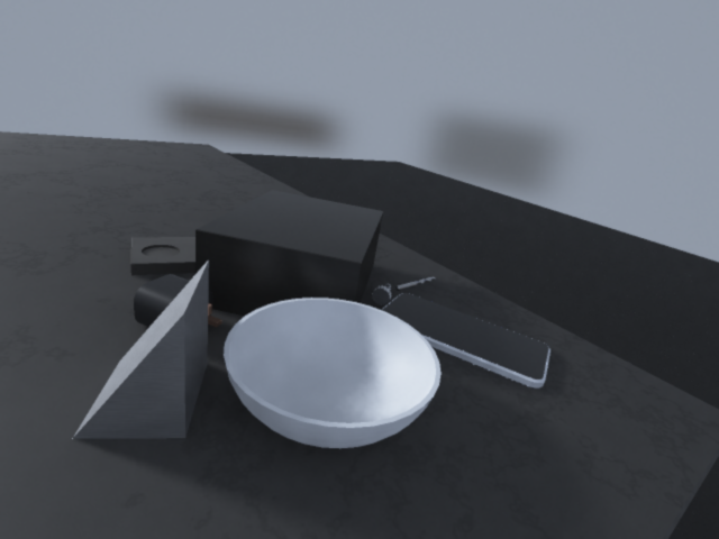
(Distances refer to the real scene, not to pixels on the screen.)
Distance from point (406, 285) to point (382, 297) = 5.7 cm
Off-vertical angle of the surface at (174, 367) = 0 deg
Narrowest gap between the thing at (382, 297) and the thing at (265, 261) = 0.9 cm
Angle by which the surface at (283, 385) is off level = 5 deg
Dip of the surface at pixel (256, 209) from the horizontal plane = 0 deg
